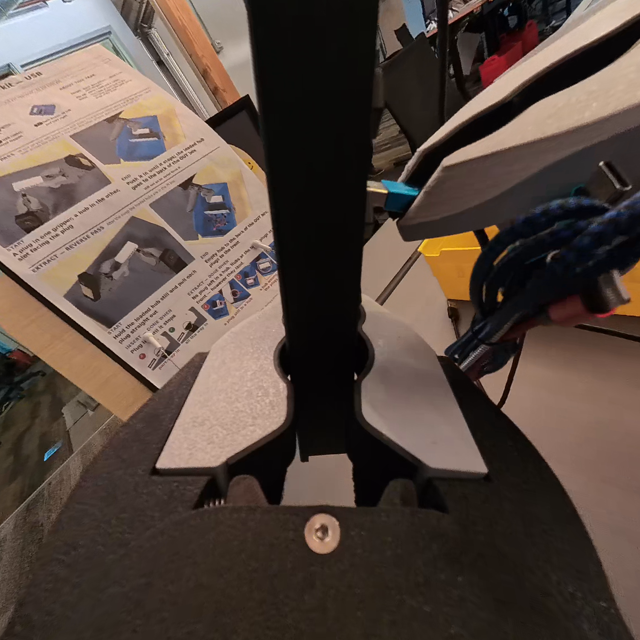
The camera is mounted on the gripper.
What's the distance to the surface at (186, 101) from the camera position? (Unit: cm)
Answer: Seen from the camera, the surface at (186, 101) lies at a depth of 406.5cm.
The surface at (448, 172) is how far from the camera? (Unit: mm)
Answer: Looking through the camera, the surface at (448, 172) is about 80mm away.
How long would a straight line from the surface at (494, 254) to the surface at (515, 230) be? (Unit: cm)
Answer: The estimated distance from the surface at (515, 230) to the surface at (494, 254) is 0.8cm.
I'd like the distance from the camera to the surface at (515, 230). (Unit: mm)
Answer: From the viewpoint of this photo, the surface at (515, 230) is 74mm away.
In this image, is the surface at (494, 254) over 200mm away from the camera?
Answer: no
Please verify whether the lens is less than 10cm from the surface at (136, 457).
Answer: yes
